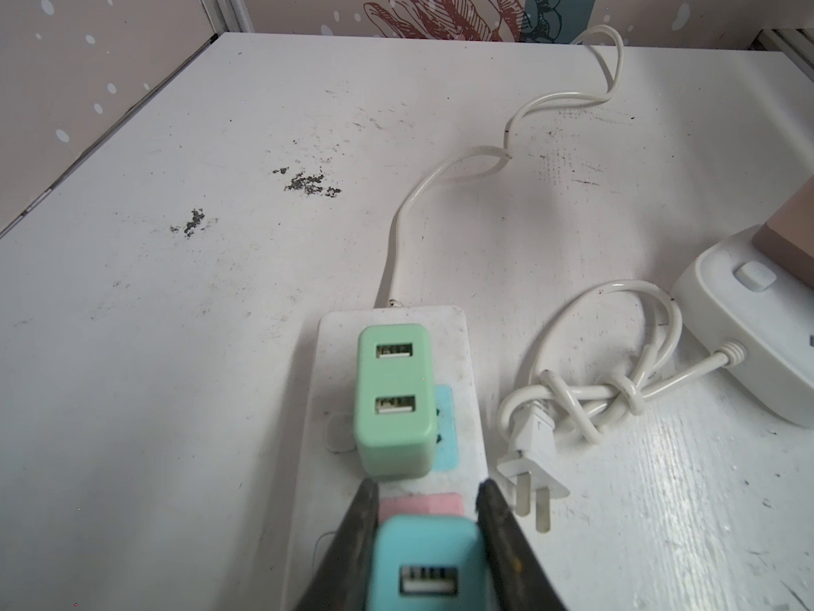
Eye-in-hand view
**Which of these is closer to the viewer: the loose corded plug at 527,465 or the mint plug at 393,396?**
The mint plug.

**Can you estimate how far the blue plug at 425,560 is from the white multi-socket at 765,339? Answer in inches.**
Looks like 7.7 inches.

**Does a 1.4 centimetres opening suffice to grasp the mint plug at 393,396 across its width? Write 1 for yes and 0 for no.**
0

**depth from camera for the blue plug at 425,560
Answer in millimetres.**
73 millimetres, roughly.

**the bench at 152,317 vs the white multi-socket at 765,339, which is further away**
The bench is more distant.

